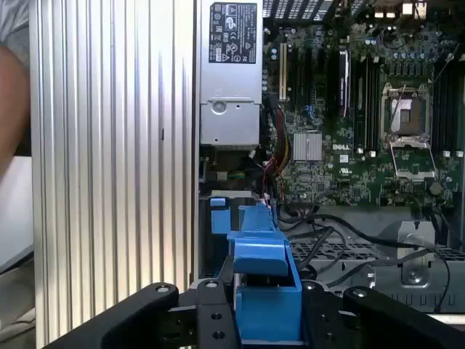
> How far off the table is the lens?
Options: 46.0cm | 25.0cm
46.0cm
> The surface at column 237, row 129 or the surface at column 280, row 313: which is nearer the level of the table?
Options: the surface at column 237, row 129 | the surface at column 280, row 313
the surface at column 237, row 129
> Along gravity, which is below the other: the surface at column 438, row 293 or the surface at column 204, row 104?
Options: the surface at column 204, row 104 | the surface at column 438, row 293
the surface at column 438, row 293
